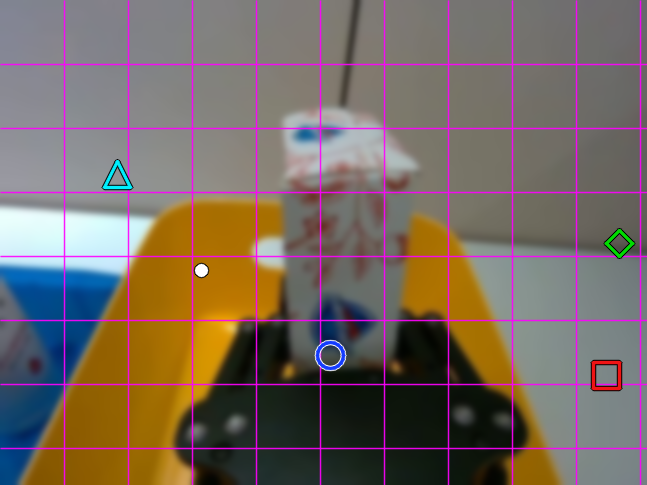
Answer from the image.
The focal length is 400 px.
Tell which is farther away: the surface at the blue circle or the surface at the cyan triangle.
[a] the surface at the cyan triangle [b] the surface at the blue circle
[a]
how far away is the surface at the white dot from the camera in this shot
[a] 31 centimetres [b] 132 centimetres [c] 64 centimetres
[a]
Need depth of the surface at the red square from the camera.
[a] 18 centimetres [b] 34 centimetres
[b]
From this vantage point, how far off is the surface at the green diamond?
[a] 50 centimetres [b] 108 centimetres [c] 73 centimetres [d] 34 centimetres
[a]
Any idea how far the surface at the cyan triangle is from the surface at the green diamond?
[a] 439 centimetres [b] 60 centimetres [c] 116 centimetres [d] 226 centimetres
[b]
